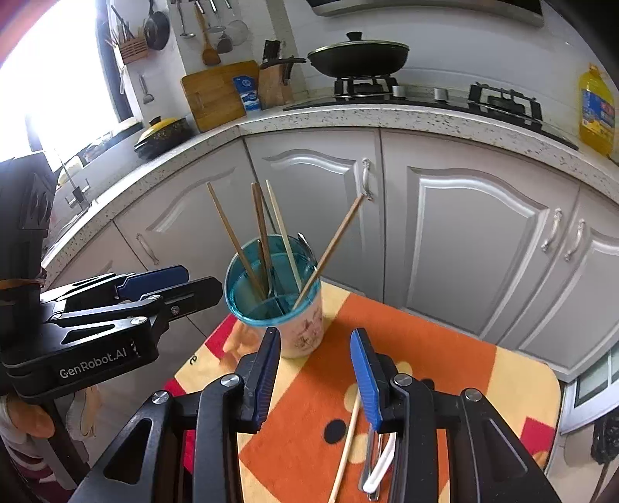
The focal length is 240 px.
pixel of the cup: x=286, y=317
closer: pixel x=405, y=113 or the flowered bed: Not in view.
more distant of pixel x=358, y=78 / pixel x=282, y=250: Pixel x=358, y=78.
